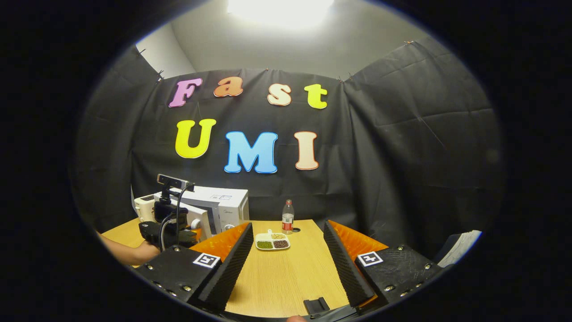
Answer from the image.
Q: At what distance from the camera does pixel x=212, y=201 appear, in cm?
A: 47.7
Q: At what distance from the camera does the microwave at pixel x=228, y=201 appear, in cm?
A: 50.6
Q: At what distance from the camera does pixel x=236, y=155 appear, in cm?
A: 85.8
